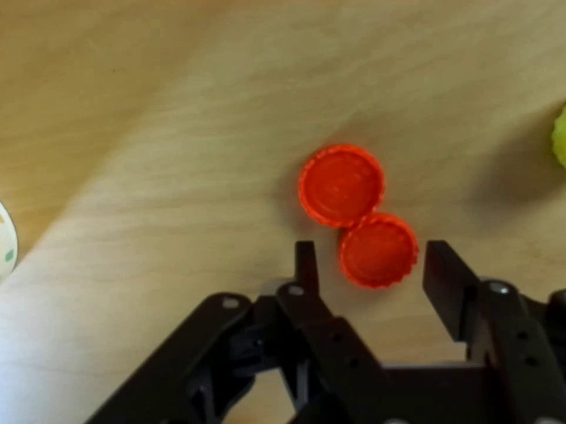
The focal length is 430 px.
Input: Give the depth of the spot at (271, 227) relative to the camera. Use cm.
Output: 17.3cm.
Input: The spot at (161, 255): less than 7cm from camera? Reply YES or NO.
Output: NO.
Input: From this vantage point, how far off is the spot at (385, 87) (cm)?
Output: 15.0cm.
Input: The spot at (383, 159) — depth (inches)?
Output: 6.3in.
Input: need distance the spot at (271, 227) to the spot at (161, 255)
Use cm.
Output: 4.7cm.
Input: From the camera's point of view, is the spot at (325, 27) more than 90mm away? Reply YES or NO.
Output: YES.
